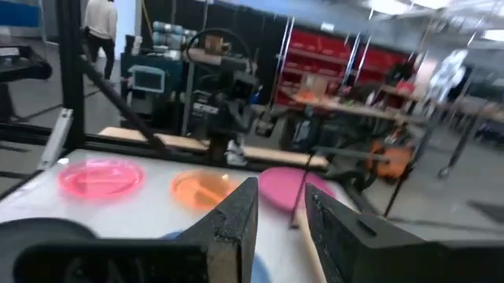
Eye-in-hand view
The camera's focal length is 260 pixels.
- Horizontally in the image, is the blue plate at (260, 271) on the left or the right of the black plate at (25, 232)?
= right
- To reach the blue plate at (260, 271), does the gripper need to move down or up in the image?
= down
